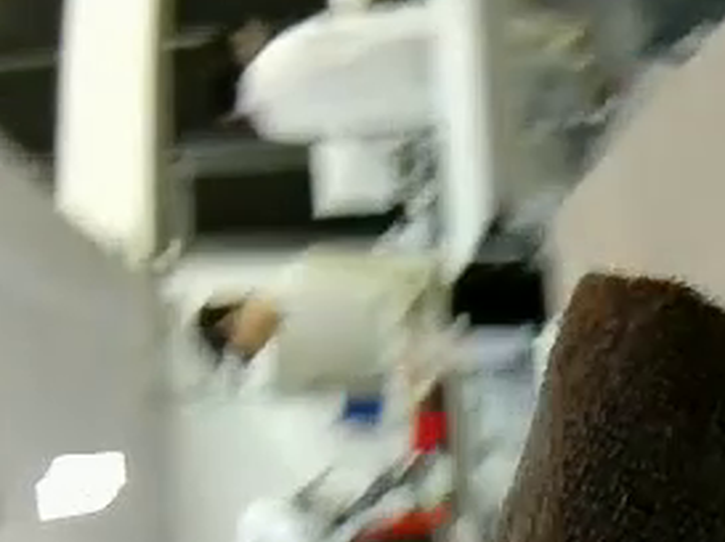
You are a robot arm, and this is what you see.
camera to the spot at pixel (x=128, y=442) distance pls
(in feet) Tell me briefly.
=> Roughly 17.7ft.
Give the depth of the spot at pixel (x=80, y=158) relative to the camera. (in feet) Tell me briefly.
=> It's 19.8ft away.
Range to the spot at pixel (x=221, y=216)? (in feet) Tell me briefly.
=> I'd estimate 21.0ft.
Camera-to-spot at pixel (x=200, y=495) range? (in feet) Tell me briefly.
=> Approximately 19.6ft.
